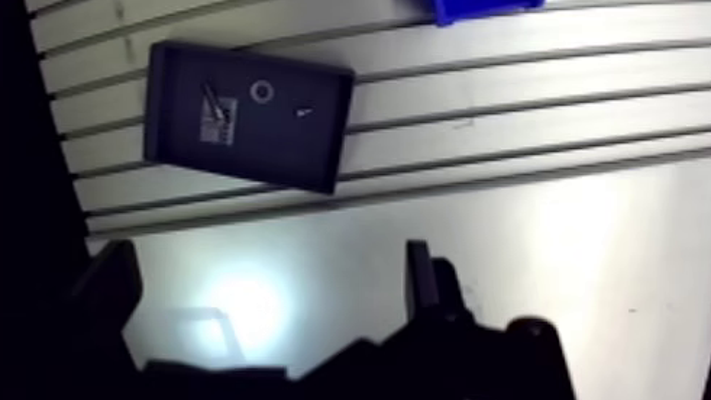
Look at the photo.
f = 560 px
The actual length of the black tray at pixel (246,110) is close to 21 cm.
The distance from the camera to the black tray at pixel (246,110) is 56 cm.
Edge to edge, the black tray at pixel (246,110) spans 13 cm.
